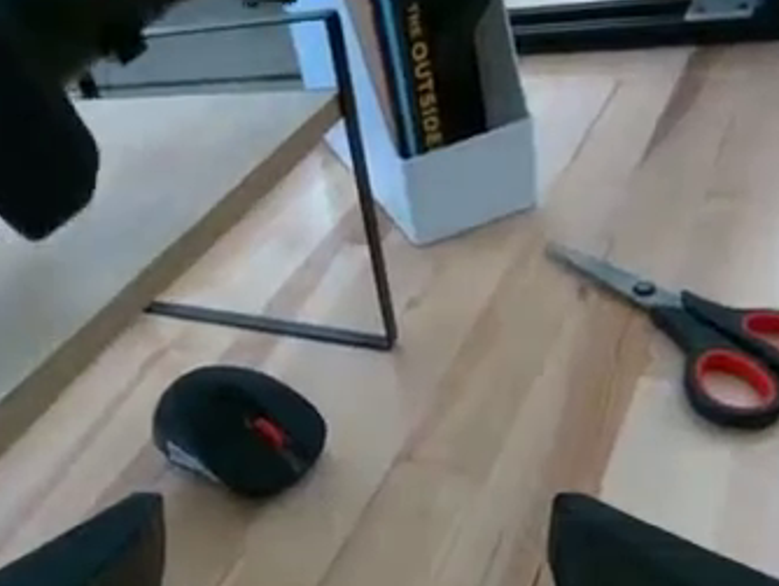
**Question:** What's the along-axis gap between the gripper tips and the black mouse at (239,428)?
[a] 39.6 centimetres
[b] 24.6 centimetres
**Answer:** b

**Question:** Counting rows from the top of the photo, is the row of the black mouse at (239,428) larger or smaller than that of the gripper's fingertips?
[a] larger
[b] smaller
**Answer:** b

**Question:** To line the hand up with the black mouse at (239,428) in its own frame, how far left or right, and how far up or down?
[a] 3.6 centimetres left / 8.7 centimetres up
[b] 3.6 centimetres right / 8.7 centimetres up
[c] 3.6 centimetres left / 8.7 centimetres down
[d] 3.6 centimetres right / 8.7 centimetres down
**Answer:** c

